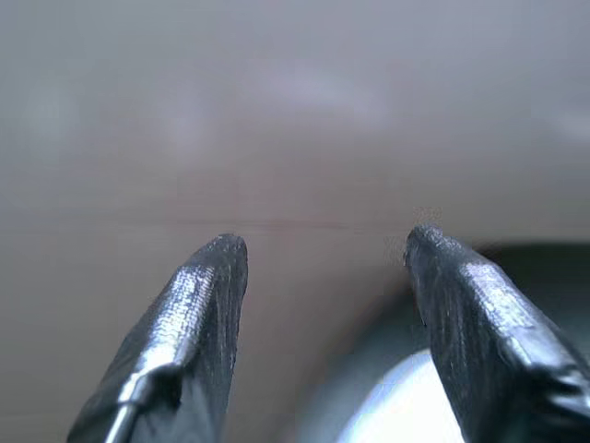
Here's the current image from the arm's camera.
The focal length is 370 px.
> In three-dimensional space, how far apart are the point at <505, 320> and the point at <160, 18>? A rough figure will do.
About 23 cm
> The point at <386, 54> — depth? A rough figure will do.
About 27 cm
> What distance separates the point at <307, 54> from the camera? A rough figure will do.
About 25 cm
